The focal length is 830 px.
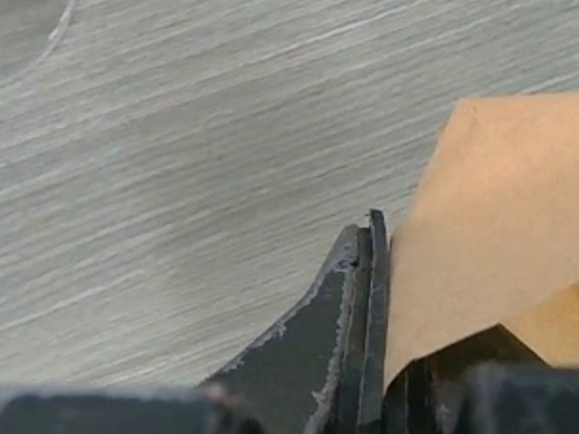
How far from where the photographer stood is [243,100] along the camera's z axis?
0.350 meters

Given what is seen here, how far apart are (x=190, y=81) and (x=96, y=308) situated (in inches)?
3.95

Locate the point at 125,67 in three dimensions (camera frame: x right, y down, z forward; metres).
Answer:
(-0.067, -0.062, 0.351)

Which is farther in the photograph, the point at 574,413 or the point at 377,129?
the point at 377,129

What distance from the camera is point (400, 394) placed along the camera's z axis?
8.3 centimetres

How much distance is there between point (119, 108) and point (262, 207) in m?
0.072

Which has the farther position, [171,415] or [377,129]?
[377,129]

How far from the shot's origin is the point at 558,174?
0.116 meters

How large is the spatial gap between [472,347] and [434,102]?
10.55 inches

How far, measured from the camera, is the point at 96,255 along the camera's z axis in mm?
354

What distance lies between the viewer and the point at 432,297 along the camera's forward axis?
0.104 metres

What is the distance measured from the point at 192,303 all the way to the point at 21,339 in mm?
69

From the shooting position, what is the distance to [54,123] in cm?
35.3

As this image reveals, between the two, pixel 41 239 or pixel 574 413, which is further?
pixel 41 239

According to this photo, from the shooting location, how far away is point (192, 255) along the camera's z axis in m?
0.352

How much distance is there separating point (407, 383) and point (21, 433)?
2.10 inches

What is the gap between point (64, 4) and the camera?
34.9cm

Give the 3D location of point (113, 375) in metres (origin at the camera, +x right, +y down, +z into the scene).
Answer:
(-0.069, 0.064, 0.355)

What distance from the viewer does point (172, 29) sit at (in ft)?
1.148

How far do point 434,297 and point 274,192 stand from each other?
250 mm

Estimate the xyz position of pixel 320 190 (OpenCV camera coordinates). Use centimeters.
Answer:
(1.4, -1.2, 34.9)
